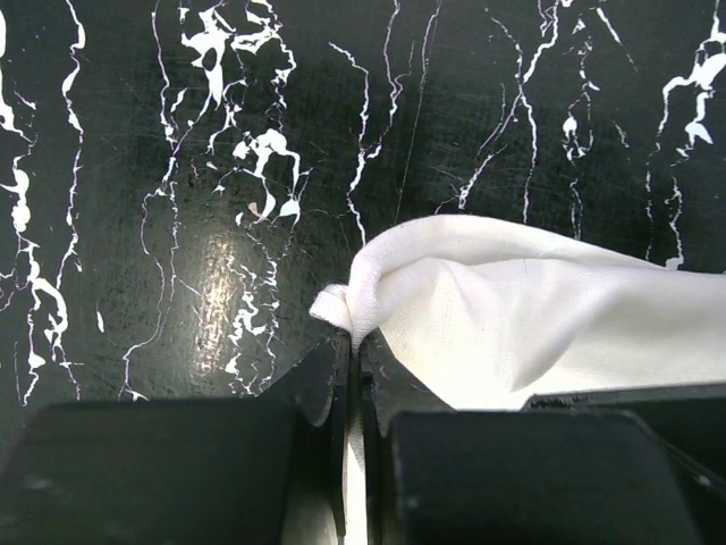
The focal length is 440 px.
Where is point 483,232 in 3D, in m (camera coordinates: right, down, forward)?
(0.051, -0.019, 0.189)

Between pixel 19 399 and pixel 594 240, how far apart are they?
291 mm

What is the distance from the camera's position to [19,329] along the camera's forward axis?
0.703 feet

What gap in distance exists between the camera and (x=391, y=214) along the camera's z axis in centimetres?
20.4

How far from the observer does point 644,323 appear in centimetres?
19.5

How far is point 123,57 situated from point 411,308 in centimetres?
17.1

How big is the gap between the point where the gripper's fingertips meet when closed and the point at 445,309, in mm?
55

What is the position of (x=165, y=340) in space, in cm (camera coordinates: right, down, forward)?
(-9.7, 3.1, 21.4)

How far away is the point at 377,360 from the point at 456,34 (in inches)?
6.19

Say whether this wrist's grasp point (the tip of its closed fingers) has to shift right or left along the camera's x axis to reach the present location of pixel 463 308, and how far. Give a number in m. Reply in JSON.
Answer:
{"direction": "right", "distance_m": 0.044}

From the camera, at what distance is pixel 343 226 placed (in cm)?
20.5

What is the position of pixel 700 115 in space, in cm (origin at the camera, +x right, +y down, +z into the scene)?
(15.0, -7.2, 19.5)

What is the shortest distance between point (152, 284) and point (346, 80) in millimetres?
131

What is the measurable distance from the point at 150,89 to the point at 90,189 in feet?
0.178

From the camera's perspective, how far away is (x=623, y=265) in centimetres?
20.0

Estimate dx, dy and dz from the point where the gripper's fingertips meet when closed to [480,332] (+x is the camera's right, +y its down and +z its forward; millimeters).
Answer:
(52, 5, 43)

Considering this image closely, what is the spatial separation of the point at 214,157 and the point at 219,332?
82mm

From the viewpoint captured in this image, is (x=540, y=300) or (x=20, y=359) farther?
(x=20, y=359)

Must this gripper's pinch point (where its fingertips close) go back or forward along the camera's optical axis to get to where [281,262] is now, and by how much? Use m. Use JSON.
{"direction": "forward", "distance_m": 0.058}

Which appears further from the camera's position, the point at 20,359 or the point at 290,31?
the point at 20,359

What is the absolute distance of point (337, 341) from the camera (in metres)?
0.124

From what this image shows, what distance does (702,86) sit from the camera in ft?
0.636

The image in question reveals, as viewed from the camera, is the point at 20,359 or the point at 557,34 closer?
the point at 557,34

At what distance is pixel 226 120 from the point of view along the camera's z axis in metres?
0.200

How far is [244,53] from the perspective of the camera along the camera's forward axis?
196 millimetres
